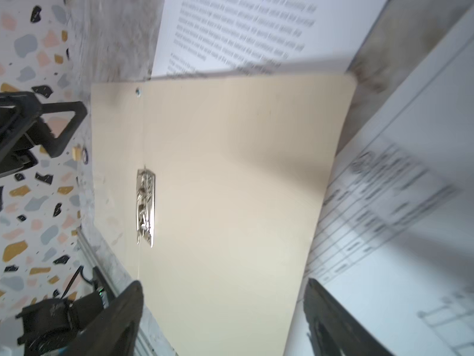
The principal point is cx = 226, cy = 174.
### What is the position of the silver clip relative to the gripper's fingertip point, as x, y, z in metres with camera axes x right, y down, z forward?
-0.108, -0.049, 0.185

